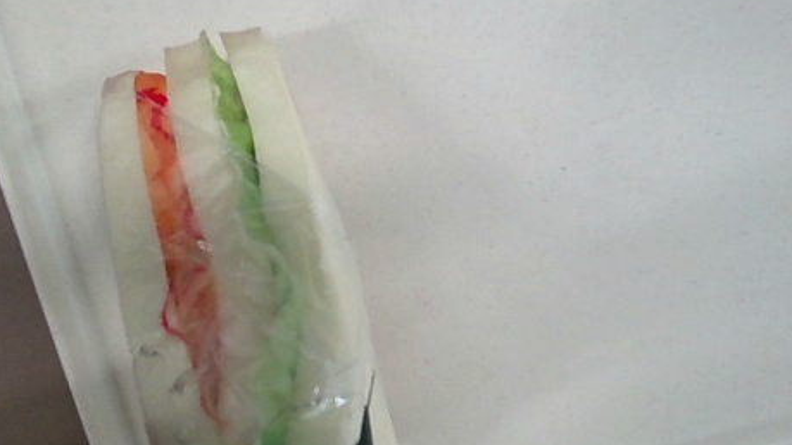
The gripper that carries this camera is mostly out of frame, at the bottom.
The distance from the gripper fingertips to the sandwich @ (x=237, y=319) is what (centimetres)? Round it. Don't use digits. five centimetres
